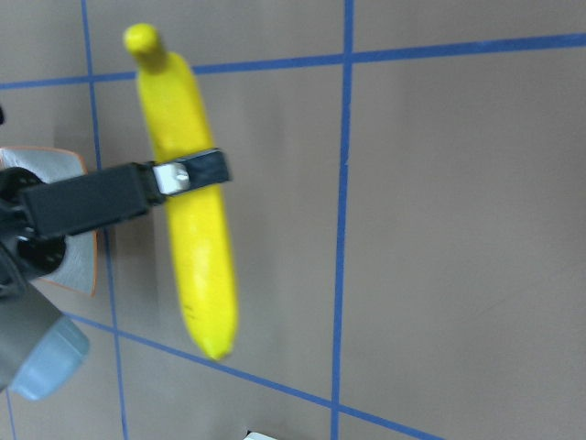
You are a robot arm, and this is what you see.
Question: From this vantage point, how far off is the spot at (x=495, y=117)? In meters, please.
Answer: The spot at (x=495, y=117) is at a depth of 0.369 m.

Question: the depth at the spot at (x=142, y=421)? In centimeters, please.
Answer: In camera coordinates, the spot at (x=142, y=421) has a depth of 70.7 cm.

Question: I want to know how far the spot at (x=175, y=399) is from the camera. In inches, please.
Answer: Measured from the camera, the spot at (x=175, y=399) is 25.7 in away.

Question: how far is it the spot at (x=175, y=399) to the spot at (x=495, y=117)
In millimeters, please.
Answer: From the spot at (x=175, y=399) to the spot at (x=495, y=117) it is 588 mm.

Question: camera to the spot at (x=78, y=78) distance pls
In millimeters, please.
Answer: Seen from the camera, the spot at (x=78, y=78) lies at a depth of 621 mm.

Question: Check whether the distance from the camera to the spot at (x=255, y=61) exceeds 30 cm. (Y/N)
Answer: Y

